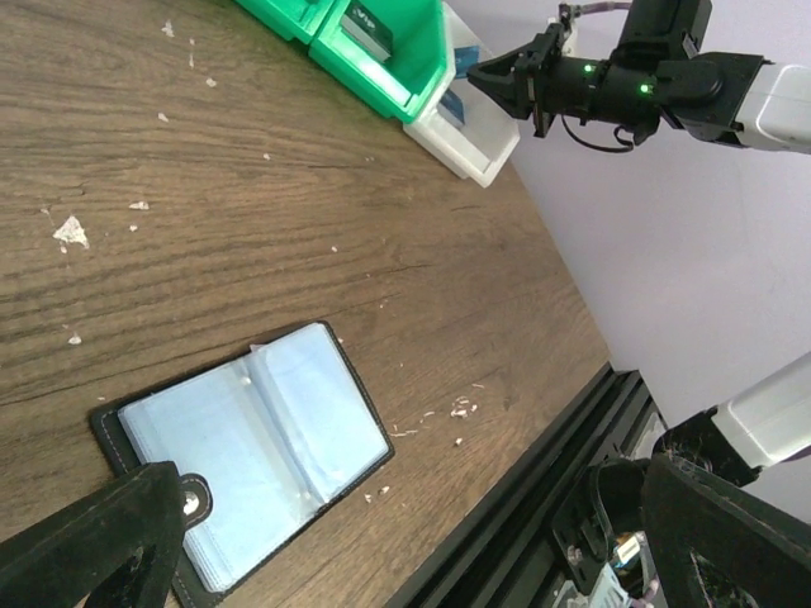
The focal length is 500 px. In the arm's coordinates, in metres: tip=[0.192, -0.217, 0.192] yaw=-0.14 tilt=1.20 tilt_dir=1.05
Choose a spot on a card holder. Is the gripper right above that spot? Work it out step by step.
Card holder: pixel (276, 431)
Going straight down, the gripper lands at: (109, 578)
Error right in the picture ~ 0.059 m
Error up in the picture ~ 0.076 m
Picture right, in the arm's axes = (cos(yaw), sin(yaw)) = (cos(-0.14), sin(-0.14)) = (0.990, -0.140)
Picture up, in the arm's axes = (-sin(yaw), cos(yaw)) = (0.140, 0.990)
Move = error right * picture right + error up * picture up = 0.059 * (0.990, -0.140) + 0.076 * (0.140, 0.990) = (0.069, 0.067) m
Target = tip + move = (0.192, -0.217) + (0.069, 0.067) = (0.261, -0.150) m
Distance to move = sqrt(0.069**2 + 0.067**2) = 0.096 m
Lined up (within 0.02 m)? 0.096 >= 0.02, so no
